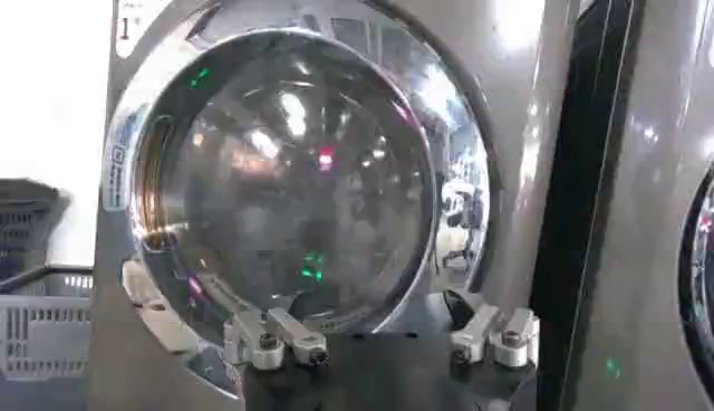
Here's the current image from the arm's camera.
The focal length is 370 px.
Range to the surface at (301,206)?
Close to 21.4in.
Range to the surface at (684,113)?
Close to 17.1in.
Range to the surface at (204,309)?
Close to 21.4in.
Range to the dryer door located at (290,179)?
Close to 21.3in.
